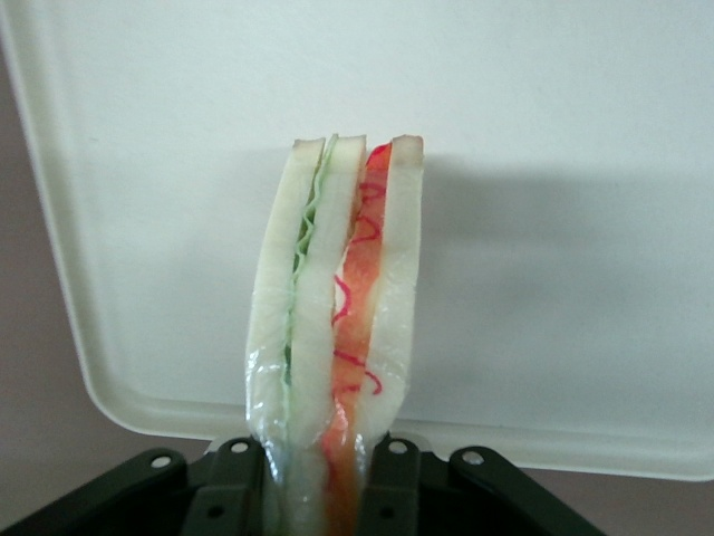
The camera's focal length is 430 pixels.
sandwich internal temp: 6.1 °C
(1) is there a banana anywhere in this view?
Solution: No
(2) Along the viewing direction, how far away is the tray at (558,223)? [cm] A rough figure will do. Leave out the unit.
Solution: 21
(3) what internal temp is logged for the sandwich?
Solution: 6.1 °C
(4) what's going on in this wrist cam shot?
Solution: A black two-jaw gripper holds a clear-wrapped sandwich with green and orange-red fillings over a pale tray on a grey-brown surface.
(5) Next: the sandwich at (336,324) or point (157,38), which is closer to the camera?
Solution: sandwich at (336,324)
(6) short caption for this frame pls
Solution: Gripper holding a wrapped sandwich
